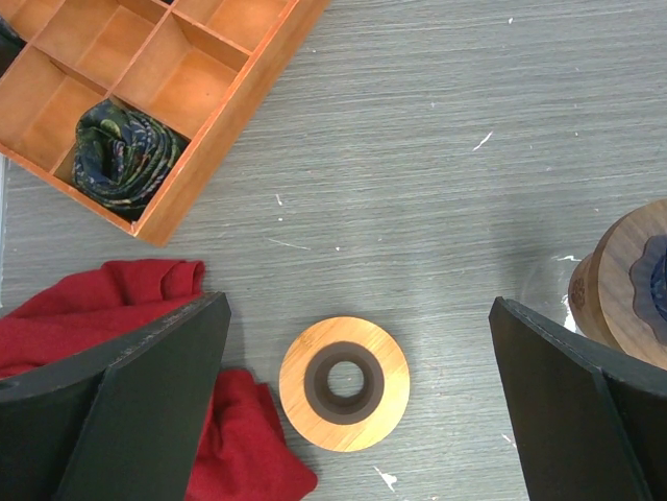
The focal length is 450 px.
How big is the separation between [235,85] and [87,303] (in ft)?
0.692

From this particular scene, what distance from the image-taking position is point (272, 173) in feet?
1.316

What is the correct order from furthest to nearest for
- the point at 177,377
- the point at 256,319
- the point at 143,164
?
the point at 256,319, the point at 143,164, the point at 177,377

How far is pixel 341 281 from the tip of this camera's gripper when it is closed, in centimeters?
23.0

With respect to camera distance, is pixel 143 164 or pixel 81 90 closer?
pixel 143 164

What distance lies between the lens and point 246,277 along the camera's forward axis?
38.7 cm

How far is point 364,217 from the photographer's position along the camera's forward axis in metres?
0.387

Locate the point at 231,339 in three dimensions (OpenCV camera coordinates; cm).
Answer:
(-8.3, 7.4, 37.9)

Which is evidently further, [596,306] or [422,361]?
[422,361]

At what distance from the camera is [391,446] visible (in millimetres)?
353

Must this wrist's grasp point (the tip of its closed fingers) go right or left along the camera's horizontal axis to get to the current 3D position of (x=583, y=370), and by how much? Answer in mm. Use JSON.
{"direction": "right", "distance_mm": 41}

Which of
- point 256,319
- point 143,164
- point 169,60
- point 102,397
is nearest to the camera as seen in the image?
point 102,397

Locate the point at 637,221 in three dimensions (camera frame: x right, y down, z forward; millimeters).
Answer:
(160, -15, 226)

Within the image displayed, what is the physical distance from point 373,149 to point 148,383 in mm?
330

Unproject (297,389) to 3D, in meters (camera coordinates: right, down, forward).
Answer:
(-0.027, 0.105, 0.343)

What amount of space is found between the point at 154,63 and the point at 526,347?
1.307 ft

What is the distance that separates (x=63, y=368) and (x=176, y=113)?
369mm

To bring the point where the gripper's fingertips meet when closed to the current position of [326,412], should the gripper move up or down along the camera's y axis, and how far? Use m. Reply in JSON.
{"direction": "down", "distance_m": 0.103}

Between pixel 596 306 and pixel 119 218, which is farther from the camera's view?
pixel 119 218

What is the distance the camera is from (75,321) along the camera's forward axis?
0.348 meters

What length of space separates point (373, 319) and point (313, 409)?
85mm

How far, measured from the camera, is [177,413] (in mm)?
112

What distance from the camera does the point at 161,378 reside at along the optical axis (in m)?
0.104

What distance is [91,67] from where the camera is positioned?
43.0 cm

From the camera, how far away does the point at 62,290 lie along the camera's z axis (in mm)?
376

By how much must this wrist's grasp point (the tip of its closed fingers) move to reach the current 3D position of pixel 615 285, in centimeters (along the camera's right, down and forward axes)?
(13.8, -0.1, 7.2)

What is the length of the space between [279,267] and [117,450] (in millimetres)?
301
